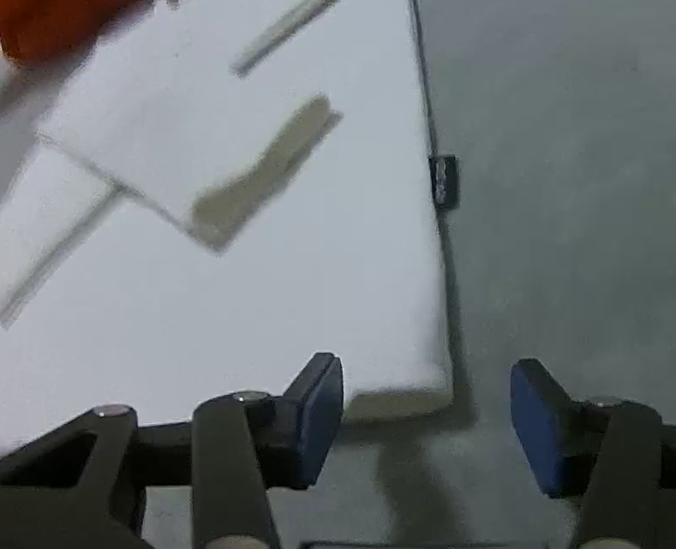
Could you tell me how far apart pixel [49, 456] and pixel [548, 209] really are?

16.3 centimeters

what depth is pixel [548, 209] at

19.4 centimeters

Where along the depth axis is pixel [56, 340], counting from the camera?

30.4 centimeters

